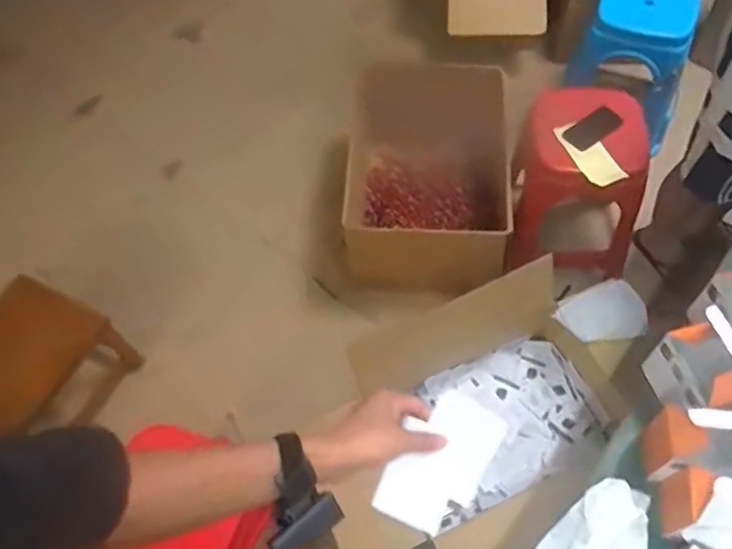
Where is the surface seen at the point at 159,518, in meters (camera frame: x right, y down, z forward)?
(-0.164, 0.193, 0.500)

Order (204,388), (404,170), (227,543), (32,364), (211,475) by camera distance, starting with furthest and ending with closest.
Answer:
(404,170) → (204,388) → (32,364) → (227,543) → (211,475)

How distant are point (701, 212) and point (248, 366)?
127.7 cm

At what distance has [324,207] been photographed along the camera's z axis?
5.645 feet

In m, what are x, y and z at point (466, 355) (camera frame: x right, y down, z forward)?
(0.246, 0.196, 1.502)

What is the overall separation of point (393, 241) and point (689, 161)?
711 millimetres

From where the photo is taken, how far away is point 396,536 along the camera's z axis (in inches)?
47.06

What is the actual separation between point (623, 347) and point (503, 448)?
1.146 ft

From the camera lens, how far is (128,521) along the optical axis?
1.599 feet

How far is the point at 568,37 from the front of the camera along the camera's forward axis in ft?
6.425

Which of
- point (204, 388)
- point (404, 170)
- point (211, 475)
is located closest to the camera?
point (211, 475)

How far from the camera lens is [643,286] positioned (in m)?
1.730

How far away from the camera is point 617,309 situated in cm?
136.8

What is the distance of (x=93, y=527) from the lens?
0.387 meters

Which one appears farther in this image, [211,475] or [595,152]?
[595,152]

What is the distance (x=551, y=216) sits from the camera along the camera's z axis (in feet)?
5.547

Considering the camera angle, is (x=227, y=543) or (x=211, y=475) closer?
(x=211, y=475)

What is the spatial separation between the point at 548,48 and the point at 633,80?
1.077ft

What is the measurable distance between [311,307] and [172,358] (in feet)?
1.342

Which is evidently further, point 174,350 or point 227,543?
point 174,350

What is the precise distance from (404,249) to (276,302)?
1.295ft

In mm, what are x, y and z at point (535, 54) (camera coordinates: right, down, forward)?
(571, -742, 2030)

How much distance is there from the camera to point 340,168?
173.0 centimetres
